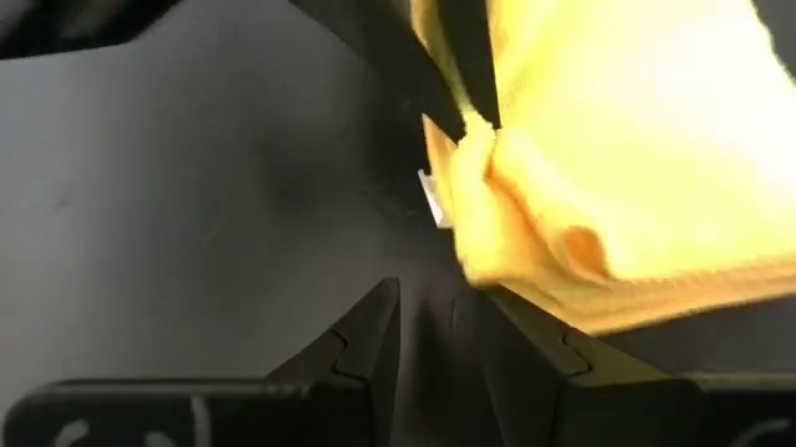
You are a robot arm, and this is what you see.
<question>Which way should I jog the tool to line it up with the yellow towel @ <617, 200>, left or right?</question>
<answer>Right</answer>
